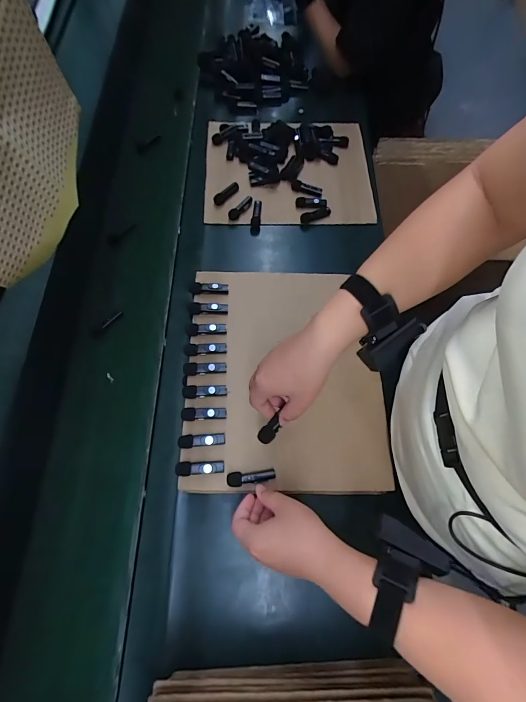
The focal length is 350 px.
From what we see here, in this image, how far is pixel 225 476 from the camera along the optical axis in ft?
1.560

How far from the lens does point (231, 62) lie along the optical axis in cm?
84.9

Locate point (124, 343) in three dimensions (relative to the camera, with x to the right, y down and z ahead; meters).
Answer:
(-0.239, -0.014, 0.609)

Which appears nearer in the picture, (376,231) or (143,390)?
(143,390)

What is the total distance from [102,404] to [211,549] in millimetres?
287

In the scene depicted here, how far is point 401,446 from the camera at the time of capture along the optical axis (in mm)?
450

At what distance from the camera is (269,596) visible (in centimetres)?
47.8

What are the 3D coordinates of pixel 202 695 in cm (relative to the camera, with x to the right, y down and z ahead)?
(-6.1, 35.1, 35.9)

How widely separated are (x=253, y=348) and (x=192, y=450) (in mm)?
177

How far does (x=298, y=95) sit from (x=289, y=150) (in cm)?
20.5

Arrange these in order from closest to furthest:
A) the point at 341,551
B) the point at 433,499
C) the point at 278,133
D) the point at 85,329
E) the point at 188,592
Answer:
the point at 341,551 < the point at 433,499 < the point at 188,592 < the point at 85,329 < the point at 278,133

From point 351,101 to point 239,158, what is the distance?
43.1 centimetres

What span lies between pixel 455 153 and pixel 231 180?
0.560 metres

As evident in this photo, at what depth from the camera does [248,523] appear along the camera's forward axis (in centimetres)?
38.6

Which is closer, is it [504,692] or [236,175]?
[504,692]

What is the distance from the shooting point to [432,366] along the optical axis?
41.4 cm

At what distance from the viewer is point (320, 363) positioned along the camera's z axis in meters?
0.372

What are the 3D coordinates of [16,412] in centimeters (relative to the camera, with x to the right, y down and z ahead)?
(-38.0, 9.5, 54.3)

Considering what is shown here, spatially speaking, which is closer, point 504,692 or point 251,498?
point 504,692

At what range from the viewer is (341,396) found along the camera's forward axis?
49.8 cm

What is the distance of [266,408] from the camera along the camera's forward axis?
44.4cm

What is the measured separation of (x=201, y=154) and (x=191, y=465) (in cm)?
70.1

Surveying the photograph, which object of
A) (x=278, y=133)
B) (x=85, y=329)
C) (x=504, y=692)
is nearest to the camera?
(x=504, y=692)
